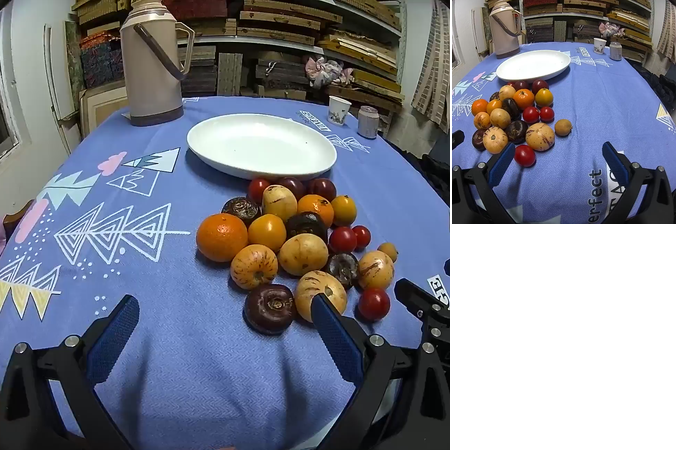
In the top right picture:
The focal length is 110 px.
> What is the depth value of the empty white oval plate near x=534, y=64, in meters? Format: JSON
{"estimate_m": 0.358}
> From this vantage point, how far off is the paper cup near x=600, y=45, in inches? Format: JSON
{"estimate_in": 17.3}
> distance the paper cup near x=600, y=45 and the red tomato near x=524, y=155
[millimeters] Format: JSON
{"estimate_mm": 556}
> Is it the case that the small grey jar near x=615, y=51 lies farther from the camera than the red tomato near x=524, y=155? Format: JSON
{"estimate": true}
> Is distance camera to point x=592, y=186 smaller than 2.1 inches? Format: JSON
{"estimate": false}
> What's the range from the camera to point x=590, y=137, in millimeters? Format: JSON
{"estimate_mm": 174}
